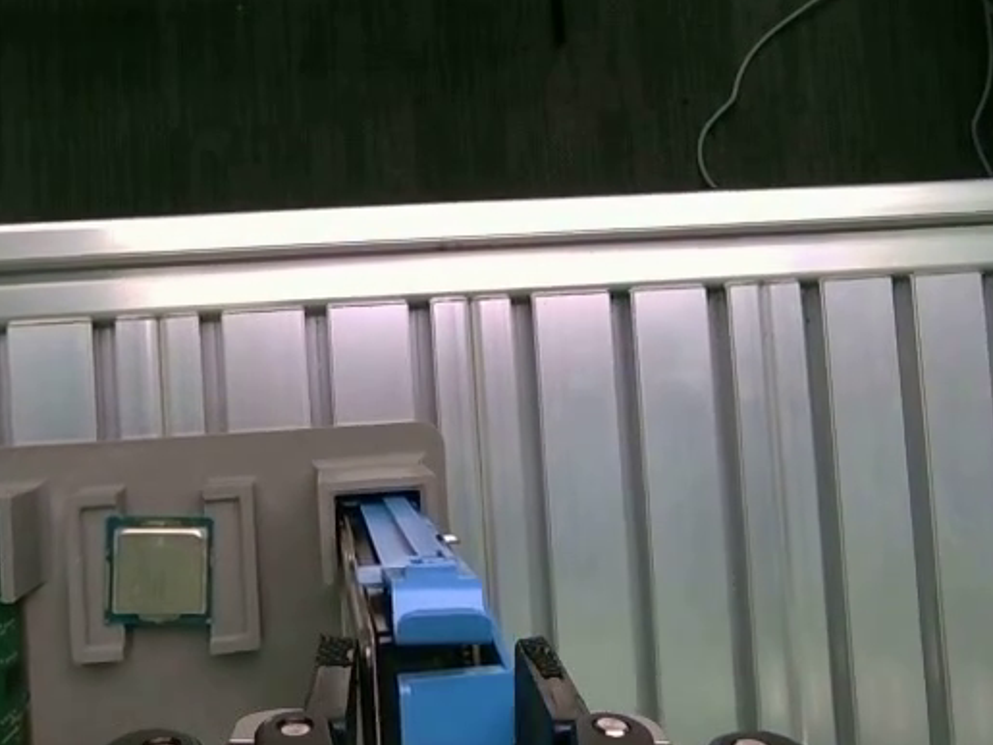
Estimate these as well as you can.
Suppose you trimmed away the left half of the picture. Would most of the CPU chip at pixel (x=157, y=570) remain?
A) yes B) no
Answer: B
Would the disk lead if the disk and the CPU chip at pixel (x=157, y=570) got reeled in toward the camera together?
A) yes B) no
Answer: A
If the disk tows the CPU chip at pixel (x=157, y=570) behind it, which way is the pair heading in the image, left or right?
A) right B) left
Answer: A
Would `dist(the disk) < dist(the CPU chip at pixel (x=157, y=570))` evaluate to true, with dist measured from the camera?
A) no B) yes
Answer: B
